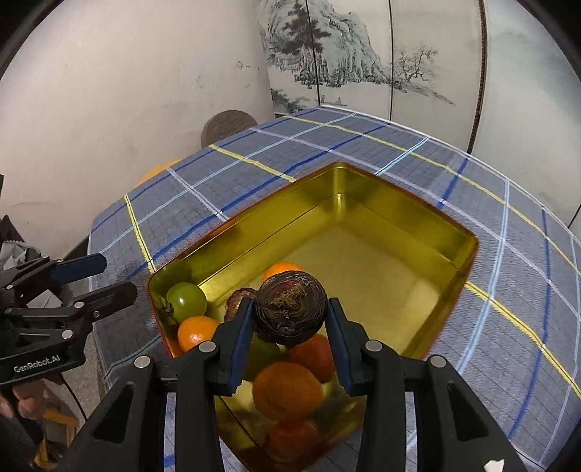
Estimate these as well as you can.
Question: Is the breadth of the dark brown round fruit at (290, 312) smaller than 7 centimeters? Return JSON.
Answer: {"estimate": true}

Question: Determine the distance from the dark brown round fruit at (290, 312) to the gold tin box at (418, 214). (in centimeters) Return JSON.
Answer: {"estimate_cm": 16.5}

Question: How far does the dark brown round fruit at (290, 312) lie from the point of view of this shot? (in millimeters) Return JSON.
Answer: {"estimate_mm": 103}

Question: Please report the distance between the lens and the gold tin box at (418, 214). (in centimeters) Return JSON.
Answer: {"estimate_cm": 19.0}

